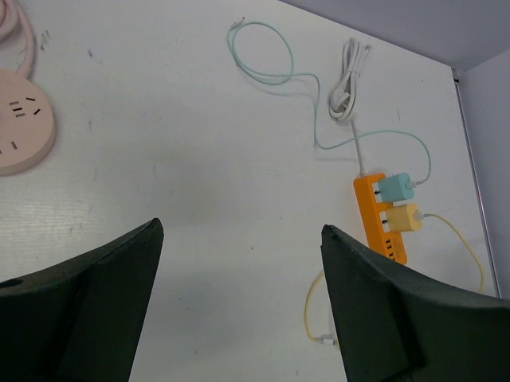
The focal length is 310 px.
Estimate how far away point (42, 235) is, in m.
0.314
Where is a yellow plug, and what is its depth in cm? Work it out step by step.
Location: (401, 219)
Endpoints: (385, 219), (415, 216)
Size in the image = √((415 - 385)² + (219 - 216)²) = 30 px
Actual size ≈ 4.7 cm
Depth = focal length × actual size / size in the image = 310 × 4.7 / 30 = 48.6 cm
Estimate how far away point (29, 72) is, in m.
0.333
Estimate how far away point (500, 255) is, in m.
0.748
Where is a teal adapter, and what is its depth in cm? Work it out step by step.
Location: (392, 187)
Endpoints: (375, 193), (407, 185)
Size in the image = √((407 - 375)² + (193 - 185)²) = 33 px
Actual size ≈ 5.0 cm
Depth = focal length × actual size / size in the image = 310 × 5.0 / 33 = 47.0 cm
